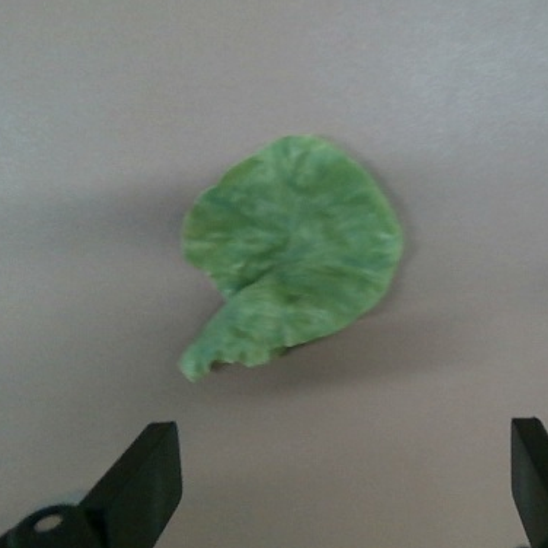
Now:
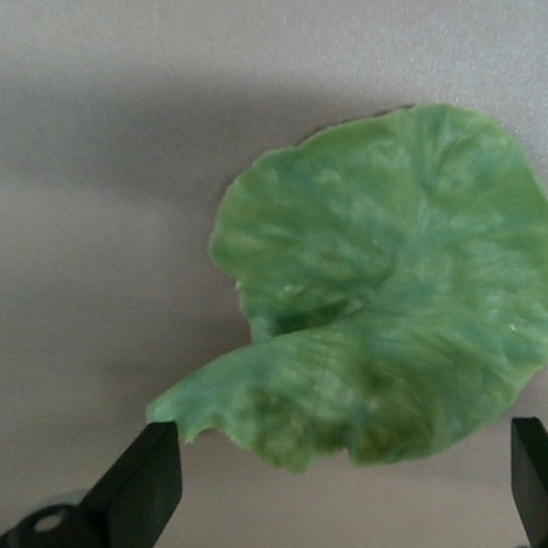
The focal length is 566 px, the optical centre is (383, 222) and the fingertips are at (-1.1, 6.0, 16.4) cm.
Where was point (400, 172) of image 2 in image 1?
[273, 181]
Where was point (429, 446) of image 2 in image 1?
[332, 326]
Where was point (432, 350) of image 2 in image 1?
[324, 275]
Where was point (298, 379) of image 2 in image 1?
[251, 312]
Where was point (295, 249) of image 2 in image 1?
[231, 242]
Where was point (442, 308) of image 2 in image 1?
[322, 250]
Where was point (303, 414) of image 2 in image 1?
[258, 330]
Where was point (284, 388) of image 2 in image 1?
[245, 320]
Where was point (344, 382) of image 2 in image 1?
[273, 303]
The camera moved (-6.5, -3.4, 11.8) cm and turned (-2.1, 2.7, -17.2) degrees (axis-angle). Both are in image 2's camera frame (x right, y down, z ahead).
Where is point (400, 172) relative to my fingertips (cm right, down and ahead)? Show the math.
In image 1: (273, 181)
Lens distortion: small
Without the rotation = (273, 181) rotated by (2.1, -2.7, 17.2) degrees = (265, 125)
Disparity in x = 265 - 400 = -135 px
Pixels from centre = 265 - 383 = -118 px
Depth = (focal length * move right - pixels from centre * move ahead) / disparity = (566 * (-6.5) - (-118) * 11.8) / (-135) = (-3679 - (-1392.4)) / (-135) = -2286.6 / (-135) = 16.9 cm
Right of the camera = (x - centre x) * depth / focal length = (400 - 383) * 16.9 / 566 = 0.5 cm
Down from the camera = (y - centre y) * depth / focal length = (172 - 222) * 16.9 / 566 = -1.5 cm
Offset = (right, down, depth) - fingertips = (0.5, -1.5, 16.9) - (-1.1, 6.0, 16.4) = (1.6, -7.5, 0.5) cm
Between the fingers? no
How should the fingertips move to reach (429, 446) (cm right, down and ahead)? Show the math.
In image 1: (332, 326)
Lens distortion: small
Without the rotation = (332, 326) rotated by (2.1, -2.7, 17.2) degrees = (280, 282)
Disparity in y = 282 - 446 = -164 px
Pixels from centre = 282 - 222 = 60 px
Depth = (focal length * move down - pixels from centre * move ahead) / disparity = (566 * (-3.4) - 60 * 11.8) / (-164) = (-1924.4 - 708) / (-164) = -2632.4 / (-164) = 16.1 cm
Right of the camera = (x - centre x) * depth / focal length = (429 - 383) * 16.1 / 566 = 1.3 cm
Down from the camera = (y - centre y) * depth / focal length = (446 - 222) * 16.1 / 566 = 6.4 cm
Offset = (right, down, depth) - fingertips = (1.3, 6.4, 16.1) - (-1.1, 6.0, 16.4) = (2.4, 0.4, -0.3) cm
Between the fingers? maybe
